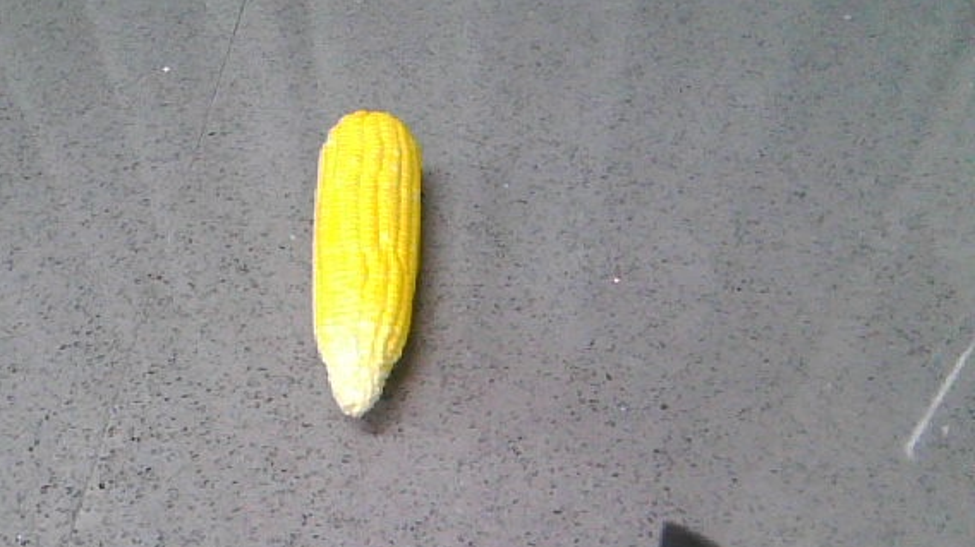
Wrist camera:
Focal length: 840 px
**Question:** Width of the corn at pixel (369, 160) please.
**Answer:** 1.8in.

**Question:** What's the camera's distance to the corn at pixel (369, 160)?
**Answer:** 15.8in.

